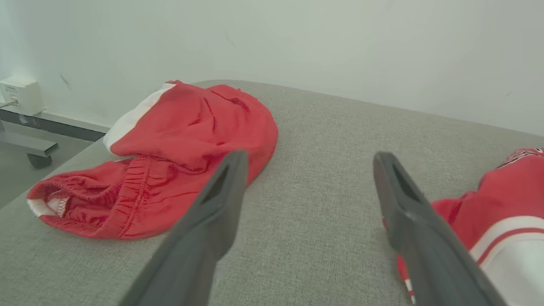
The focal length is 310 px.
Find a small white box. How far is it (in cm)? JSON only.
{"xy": [19, 88], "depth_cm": 79.7}
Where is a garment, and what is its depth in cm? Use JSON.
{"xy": [120, 200], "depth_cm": 23.7}
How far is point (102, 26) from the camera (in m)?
0.717
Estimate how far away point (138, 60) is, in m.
0.741
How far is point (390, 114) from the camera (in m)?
0.443
